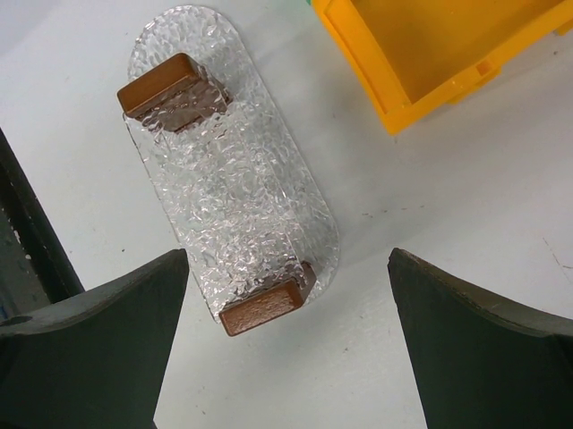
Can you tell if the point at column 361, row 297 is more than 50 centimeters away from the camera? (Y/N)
N
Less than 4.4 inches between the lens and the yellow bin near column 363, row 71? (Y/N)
N
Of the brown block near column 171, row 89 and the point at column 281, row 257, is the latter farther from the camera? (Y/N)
Y
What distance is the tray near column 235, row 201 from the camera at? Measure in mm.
319 millimeters
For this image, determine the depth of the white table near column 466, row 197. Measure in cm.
28.1 centimeters
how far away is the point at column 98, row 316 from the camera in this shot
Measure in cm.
8.1 centimeters
